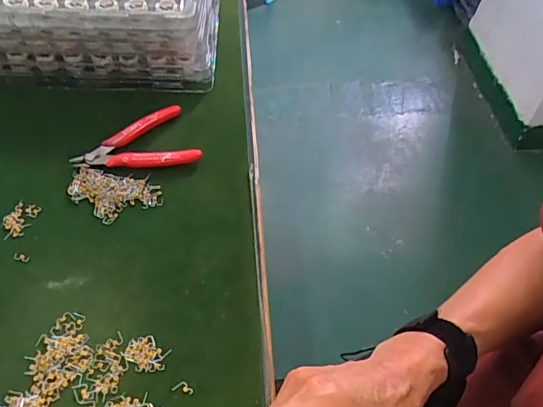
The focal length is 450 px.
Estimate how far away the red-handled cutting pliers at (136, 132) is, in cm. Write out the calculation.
Opposite edges: (69, 162), (181, 110)
Real size across the line of sight ≈ 12.5 cm
Size in the image = √((181 − 69)² + (162 − 110)²) = 123 px
Depth = focal length × real size ÷ size in the image = 450 × 12.5 ÷ 123 = 45.7 cm
